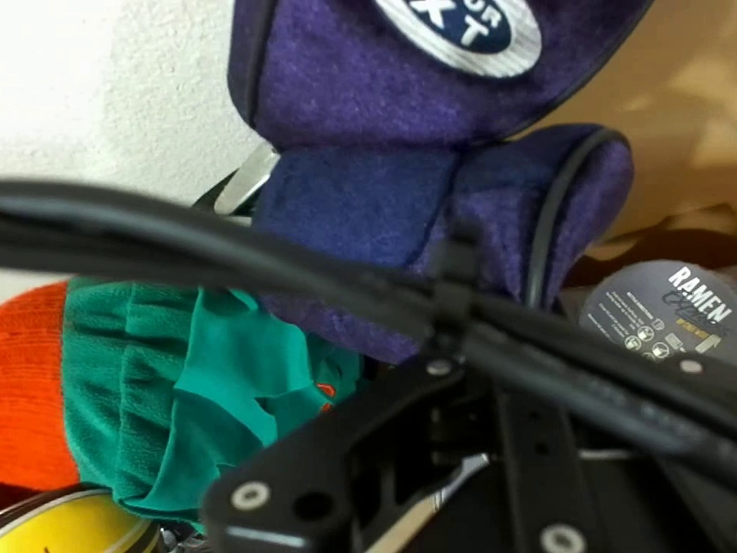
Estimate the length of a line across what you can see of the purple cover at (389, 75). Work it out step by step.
Physical size ≈ 13.9 cm
Edges: (228, 75), (592, 75)
Apparent size = 592 − 228 = 364 px
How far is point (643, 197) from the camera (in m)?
0.438
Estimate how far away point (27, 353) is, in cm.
30.4
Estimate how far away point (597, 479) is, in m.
0.092
